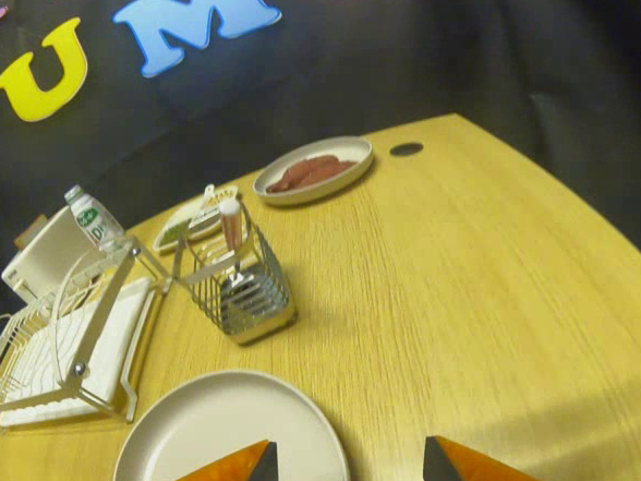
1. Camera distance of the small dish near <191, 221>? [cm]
Looks like 59.5 cm.
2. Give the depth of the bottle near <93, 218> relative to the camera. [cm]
54.8 cm or so.
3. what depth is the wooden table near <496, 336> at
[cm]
Approximately 22.1 cm.
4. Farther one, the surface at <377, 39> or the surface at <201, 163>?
The surface at <201, 163> is more distant.
